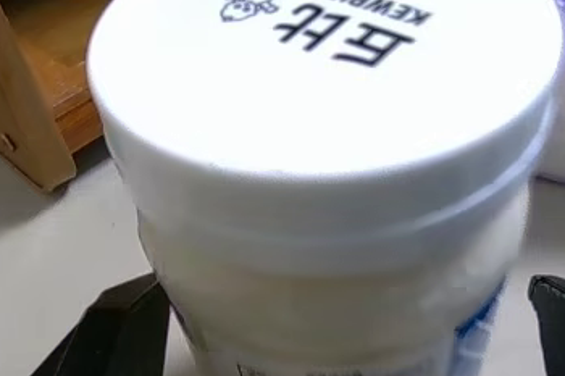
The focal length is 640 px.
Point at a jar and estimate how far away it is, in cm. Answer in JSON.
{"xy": [323, 87], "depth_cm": 6.3}
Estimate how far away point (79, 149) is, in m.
0.191
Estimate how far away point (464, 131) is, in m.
0.057
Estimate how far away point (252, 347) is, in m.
0.078
